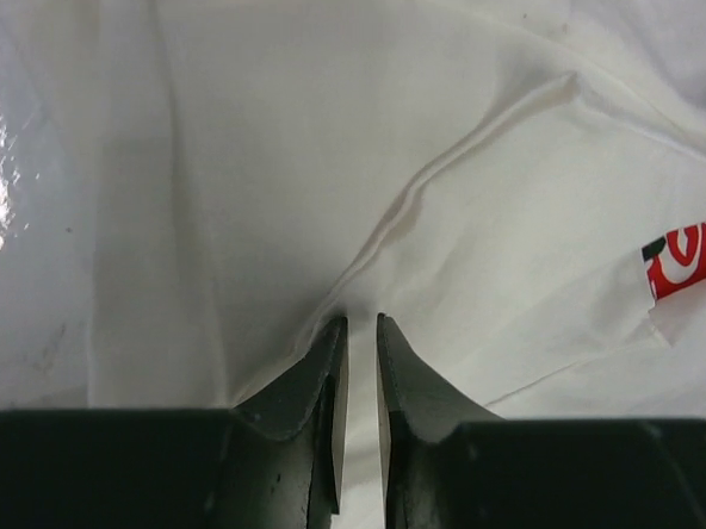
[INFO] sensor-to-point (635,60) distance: 16 centimeters
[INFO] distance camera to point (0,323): 11 centimeters
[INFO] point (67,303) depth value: 12 centimeters
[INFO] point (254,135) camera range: 12 centimeters
